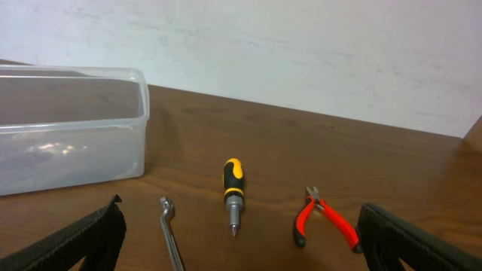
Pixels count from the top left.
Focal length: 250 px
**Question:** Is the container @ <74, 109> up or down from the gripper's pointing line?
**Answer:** In gripper coordinates, the vertical direction toward the container @ <74, 109> is down.

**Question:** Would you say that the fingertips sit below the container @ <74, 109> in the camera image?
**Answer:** Yes.

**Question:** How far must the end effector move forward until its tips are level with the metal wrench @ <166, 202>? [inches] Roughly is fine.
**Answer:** Roughly 7 in ahead of the tips.

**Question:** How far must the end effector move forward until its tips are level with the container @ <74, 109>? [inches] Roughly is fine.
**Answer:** Roughly 12 in ahead of the tips.

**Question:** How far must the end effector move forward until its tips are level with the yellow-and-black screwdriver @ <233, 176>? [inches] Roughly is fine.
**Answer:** Roughly 8 in ahead of the tips.

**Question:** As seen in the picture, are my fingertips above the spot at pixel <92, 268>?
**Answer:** Yes.

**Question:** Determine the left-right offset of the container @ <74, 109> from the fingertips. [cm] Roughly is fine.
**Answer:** 27 cm to the left, approximately.

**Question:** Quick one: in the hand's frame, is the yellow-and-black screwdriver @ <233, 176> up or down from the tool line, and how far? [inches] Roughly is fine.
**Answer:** The gripper should go 5 in down.

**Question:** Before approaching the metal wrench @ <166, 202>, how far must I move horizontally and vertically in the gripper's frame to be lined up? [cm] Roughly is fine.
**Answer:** Move 9 cm to the left and 13 cm down.

